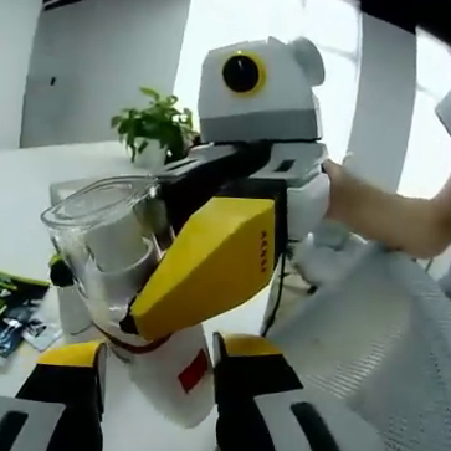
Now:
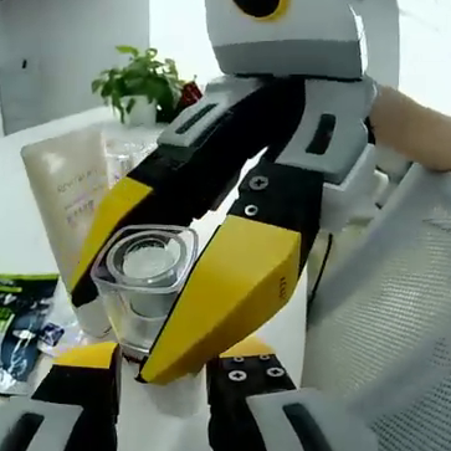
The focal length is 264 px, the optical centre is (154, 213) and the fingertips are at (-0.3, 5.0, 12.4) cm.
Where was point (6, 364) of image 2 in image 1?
out of view
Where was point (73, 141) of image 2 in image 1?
[85, 169]
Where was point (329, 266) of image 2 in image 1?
[277, 321]
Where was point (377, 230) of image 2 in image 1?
[324, 293]
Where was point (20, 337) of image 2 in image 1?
[9, 324]
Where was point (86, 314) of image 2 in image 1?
[69, 318]
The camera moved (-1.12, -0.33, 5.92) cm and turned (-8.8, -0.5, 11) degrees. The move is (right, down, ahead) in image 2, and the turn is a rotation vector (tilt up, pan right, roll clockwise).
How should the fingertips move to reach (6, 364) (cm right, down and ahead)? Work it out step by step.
Same point in image 1: out of view, so can't triangulate
Depth ≈ 18.1 cm
Right of the camera ≈ -13.3 cm
Down from the camera ≈ 13.5 cm
Offset = (right, down, depth) - fingertips = (-13.3, 13.5, 18.1) - (-0.3, 5.0, 12.4) = (-13.0, 8.5, 5.7) cm
Would the fingertips close on that exact spot? no
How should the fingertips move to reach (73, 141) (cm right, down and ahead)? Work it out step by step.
Same point in image 1: (85, 169)
Lens distortion: too large to triangulate
Depth ≈ 13.4 cm
Right of the camera ≈ -4.3 cm
Down from the camera ≈ -3.9 cm
Offset = (right, down, depth) - fingertips = (-4.3, -3.9, 13.4) - (-0.3, 5.0, 12.4) = (-4.0, -8.9, 1.0) cm
Would the fingertips close on that exact spot? no
